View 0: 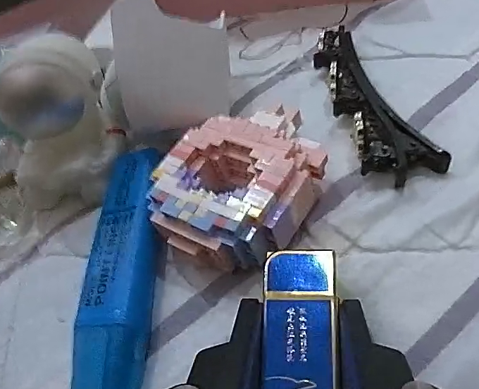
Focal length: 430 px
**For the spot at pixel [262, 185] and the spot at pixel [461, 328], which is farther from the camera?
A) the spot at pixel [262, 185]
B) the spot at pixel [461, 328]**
A

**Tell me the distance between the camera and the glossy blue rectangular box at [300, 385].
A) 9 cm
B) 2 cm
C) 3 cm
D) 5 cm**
A

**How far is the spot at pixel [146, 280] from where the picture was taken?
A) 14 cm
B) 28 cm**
A

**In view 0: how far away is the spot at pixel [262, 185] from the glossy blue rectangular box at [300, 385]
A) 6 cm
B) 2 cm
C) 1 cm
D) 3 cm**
A

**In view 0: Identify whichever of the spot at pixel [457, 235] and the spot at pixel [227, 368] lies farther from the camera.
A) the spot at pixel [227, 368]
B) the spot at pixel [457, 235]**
B

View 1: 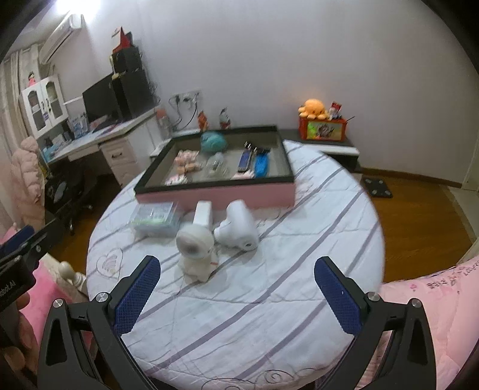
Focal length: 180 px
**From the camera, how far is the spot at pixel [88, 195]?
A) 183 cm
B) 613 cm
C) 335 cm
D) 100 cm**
A

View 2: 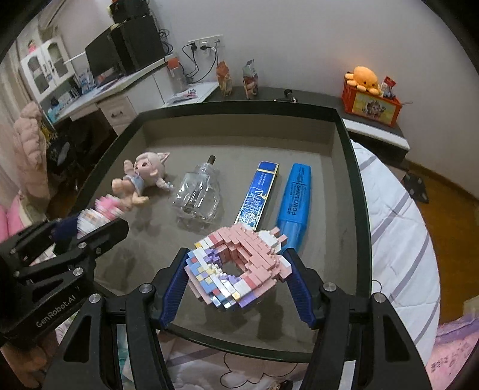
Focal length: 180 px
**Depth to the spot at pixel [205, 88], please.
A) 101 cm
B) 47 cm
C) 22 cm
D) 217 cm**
A

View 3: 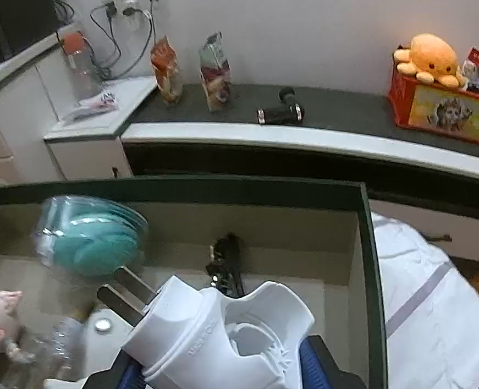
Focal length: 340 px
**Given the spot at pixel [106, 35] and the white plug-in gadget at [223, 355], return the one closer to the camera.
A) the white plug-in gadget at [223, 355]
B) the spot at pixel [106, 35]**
A

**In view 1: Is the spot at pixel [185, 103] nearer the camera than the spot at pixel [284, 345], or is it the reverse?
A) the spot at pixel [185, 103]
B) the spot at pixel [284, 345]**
B

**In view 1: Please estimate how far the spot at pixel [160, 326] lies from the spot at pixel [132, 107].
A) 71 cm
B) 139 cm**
B

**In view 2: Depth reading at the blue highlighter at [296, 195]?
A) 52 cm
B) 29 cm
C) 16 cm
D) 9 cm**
C

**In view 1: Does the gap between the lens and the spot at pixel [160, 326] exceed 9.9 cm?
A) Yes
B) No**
A

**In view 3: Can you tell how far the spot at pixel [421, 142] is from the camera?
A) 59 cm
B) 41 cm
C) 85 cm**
C

